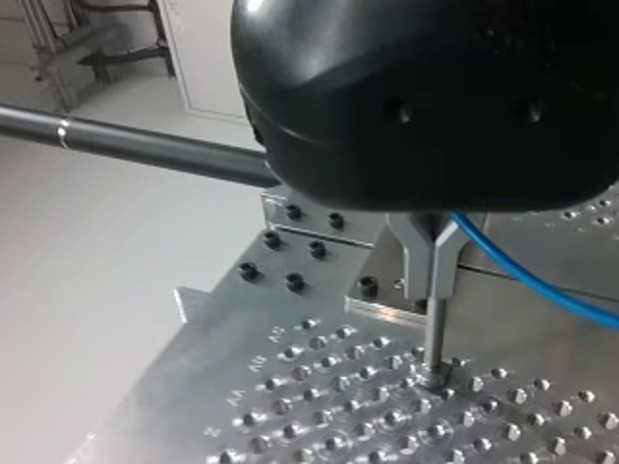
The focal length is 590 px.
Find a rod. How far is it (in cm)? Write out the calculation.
Pixel: (188, 155)
Edge pixels: (120, 159), (126, 127)
Size in the image = √((126 - 120)² + (159 - 127)²) = 33 px
Physical size ≈ 2.9 cm
Depth = focal length × physical size / size in the image = 590 × 2.9 / 33 = 51.8 cm
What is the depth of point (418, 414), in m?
0.264
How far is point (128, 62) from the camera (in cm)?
214.5
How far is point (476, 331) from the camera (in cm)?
30.3
